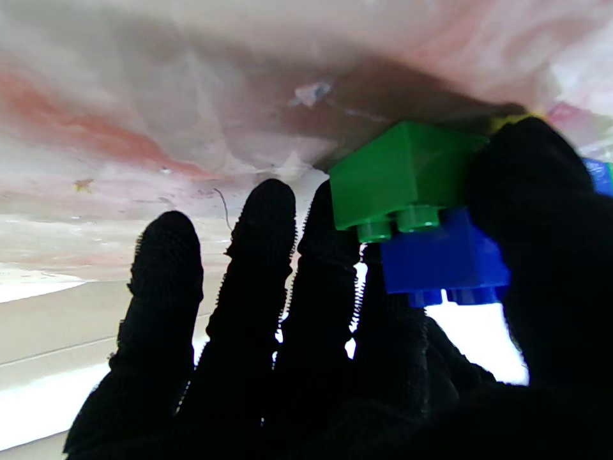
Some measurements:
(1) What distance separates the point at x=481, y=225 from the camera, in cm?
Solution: 7.4 centimeters
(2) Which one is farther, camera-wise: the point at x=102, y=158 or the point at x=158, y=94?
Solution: the point at x=102, y=158
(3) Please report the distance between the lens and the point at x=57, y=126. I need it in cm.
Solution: 7.0 centimeters
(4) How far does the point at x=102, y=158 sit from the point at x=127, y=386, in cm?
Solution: 6.0 centimeters
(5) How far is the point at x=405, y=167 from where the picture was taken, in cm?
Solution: 7.8 centimeters
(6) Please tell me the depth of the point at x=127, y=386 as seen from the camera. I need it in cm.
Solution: 9.0 centimeters
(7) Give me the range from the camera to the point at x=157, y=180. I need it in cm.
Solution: 10.3 centimeters
